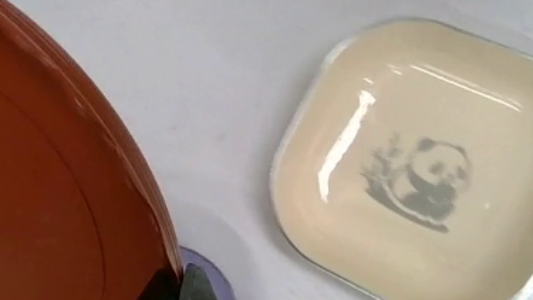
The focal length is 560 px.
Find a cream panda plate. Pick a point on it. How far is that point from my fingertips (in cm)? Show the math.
Where the fingertips would meet: pixel (183, 280), depth ≈ 14.9 cm
Cream panda plate: pixel (432, 167), depth ≈ 31.7 cm
Forward = object depth - fingertip depth = 31.7 - 14.9 = 16.8 cm
Right of the fingertips ≈ 13.5 cm
Down from the fingertips ≈ -4.2 cm
Distance = √(forward² + right² + down²) = √(16.8² + 13.5² + (-4.2)²) = 22.0 cm
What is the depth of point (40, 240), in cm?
16.7
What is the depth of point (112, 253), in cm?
15.5
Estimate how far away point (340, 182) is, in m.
0.33
